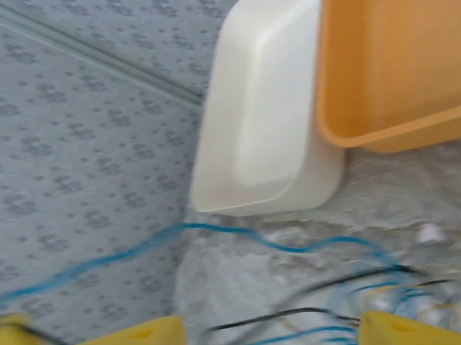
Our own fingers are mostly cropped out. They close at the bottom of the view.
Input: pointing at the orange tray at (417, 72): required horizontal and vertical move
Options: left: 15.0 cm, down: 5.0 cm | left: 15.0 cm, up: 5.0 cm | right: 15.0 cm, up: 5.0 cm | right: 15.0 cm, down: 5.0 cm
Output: right: 15.0 cm, up: 5.0 cm
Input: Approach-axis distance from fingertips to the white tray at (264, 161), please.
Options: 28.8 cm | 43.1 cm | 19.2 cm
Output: 43.1 cm
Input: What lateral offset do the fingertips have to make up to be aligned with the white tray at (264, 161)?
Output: left: 0.6 cm
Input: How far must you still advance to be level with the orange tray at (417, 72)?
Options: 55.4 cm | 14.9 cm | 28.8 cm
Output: 28.8 cm
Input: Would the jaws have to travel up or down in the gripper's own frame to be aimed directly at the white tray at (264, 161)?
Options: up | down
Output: down
